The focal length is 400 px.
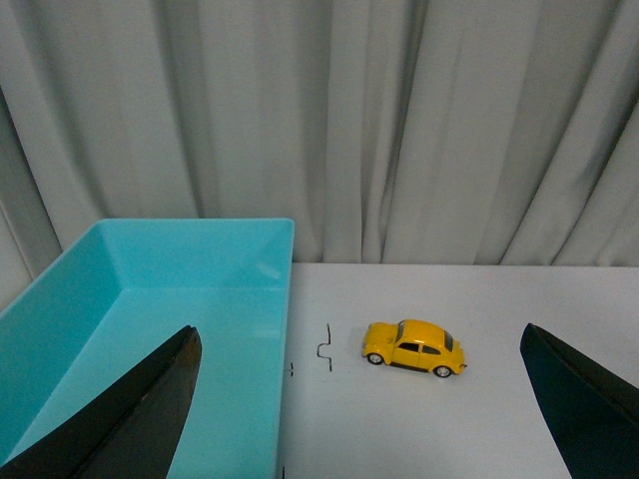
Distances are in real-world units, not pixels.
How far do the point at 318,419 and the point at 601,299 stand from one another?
41.3 centimetres

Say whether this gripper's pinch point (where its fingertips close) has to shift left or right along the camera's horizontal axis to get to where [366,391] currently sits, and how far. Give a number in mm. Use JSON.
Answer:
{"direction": "right", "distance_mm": 38}

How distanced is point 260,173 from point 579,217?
431 mm

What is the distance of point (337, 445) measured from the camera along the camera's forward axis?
0.34 metres

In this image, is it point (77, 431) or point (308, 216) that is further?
point (308, 216)

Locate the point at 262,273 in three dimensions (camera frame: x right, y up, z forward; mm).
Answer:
(-73, -37, 514)

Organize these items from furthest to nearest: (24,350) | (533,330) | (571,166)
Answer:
(571,166), (24,350), (533,330)

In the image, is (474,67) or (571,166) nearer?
(474,67)

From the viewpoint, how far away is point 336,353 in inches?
17.01

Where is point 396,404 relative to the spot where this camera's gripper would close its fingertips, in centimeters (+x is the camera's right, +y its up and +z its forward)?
(6.5, -13.1, 27.7)

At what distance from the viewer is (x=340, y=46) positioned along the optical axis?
1.333 ft

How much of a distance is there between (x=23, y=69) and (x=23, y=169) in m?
0.13

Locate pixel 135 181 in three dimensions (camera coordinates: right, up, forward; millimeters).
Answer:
(-234, 82, 504)

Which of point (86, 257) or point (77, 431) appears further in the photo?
point (86, 257)

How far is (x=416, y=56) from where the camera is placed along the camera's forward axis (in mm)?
434

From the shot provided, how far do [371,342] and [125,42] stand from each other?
1.329ft

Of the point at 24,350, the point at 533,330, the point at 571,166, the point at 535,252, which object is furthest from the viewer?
the point at 535,252

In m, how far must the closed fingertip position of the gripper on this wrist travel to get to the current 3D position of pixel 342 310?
0.40

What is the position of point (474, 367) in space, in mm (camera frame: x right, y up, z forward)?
(164, -129, 418)

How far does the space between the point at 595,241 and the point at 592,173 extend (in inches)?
4.28

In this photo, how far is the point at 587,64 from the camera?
1.419 ft

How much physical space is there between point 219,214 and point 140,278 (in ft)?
0.43

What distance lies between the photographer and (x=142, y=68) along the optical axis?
0.42 metres

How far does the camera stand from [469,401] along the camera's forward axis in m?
0.38

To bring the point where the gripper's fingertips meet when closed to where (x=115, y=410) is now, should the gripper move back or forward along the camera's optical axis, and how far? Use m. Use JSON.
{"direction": "back", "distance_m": 0.032}

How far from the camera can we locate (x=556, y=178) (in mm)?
490

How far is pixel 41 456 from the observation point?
60 millimetres
